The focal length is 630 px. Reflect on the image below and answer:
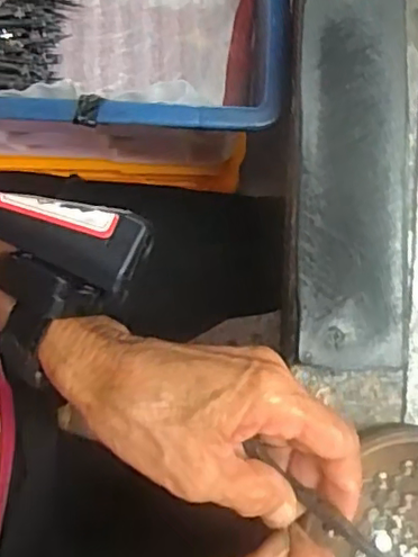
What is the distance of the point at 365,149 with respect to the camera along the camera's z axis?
331 millimetres

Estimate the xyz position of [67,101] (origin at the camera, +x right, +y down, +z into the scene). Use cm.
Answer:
(-8.8, -10.9, 37.8)

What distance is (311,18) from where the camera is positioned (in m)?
0.330

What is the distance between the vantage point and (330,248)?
1.100 feet

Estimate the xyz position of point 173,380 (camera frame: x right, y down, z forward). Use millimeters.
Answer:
(-13, 37, 261)

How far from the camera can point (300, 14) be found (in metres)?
0.334

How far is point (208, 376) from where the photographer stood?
0.857 ft

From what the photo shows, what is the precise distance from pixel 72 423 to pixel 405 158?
368 mm

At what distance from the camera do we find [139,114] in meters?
0.379

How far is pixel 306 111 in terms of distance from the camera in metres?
0.333

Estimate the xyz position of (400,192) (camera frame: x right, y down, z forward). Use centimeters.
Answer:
(10.4, -4.7, 33.4)

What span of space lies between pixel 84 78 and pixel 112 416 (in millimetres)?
269

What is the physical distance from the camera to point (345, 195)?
0.333m

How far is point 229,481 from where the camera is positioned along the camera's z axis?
26.5 centimetres
